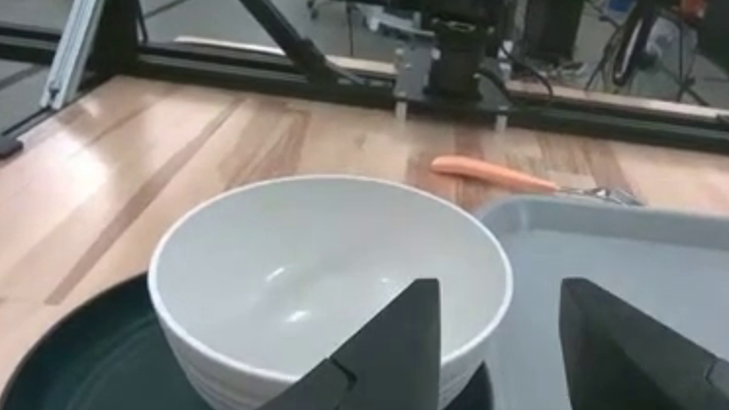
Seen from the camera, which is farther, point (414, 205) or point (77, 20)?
point (77, 20)

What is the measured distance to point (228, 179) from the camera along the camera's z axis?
51.7 cm

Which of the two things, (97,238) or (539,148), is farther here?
(539,148)

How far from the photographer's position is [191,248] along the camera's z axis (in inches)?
11.47

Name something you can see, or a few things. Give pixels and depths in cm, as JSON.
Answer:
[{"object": "orange-handled utensil", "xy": [492, 173], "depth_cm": 54.5}]

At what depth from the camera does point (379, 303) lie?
1.087 ft

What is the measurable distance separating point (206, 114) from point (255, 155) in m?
0.100

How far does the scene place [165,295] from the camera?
25.9 cm

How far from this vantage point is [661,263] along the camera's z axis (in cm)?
44.9

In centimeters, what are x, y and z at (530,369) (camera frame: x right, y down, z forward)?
(9.1, 9.0, 34.4)

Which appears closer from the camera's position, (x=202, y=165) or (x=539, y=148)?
(x=202, y=165)

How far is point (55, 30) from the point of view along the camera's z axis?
741mm

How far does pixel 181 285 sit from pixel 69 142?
1.078 ft

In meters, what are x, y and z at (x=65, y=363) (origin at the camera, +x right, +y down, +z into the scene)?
(-0.126, 0.068, 0.289)

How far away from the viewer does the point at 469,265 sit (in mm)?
302

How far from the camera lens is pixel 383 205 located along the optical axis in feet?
1.099

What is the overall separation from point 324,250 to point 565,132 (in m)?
0.425

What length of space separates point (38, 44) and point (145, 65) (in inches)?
4.49
